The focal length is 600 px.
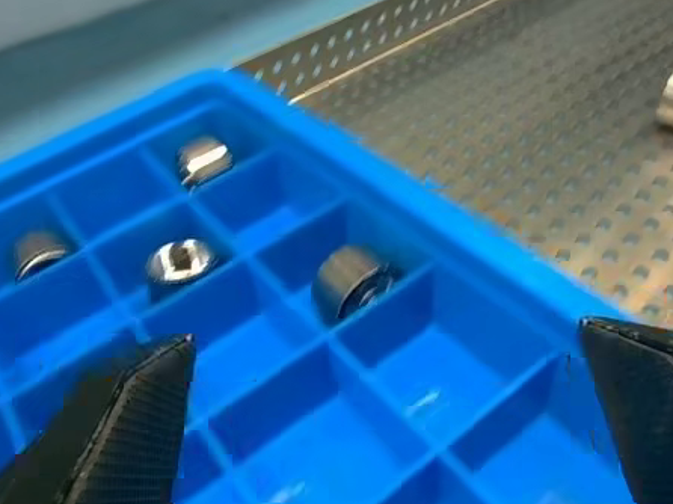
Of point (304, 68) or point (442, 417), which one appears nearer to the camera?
point (442, 417)

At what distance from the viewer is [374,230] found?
246 mm

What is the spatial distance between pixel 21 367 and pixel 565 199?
26.8 centimetres

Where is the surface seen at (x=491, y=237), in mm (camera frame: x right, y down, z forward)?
(54, -5, 209)

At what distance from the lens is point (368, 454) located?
20.7 centimetres

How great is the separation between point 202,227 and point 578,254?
0.172 metres

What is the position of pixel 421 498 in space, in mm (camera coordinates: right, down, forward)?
(27, 77, 182)

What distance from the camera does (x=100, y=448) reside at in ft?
0.216

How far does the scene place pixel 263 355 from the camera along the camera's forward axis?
0.785 feet

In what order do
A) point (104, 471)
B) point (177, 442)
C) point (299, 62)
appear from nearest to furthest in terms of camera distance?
point (104, 471), point (177, 442), point (299, 62)

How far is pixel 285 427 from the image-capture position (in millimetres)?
216

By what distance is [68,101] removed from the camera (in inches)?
17.32

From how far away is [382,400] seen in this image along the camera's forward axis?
0.644 ft

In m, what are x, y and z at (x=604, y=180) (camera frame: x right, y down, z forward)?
(0.141, -0.038, 0.314)

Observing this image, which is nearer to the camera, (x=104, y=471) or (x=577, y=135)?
(x=104, y=471)

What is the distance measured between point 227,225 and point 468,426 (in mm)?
157

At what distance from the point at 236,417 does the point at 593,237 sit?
188mm

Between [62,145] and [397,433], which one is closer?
[397,433]

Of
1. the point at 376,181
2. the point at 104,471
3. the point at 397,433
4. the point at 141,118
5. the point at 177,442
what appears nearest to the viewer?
the point at 104,471

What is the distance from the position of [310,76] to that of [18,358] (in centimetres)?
27.9

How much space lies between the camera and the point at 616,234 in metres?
0.283

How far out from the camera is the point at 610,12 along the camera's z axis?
17.66 inches

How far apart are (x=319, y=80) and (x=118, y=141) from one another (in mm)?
187
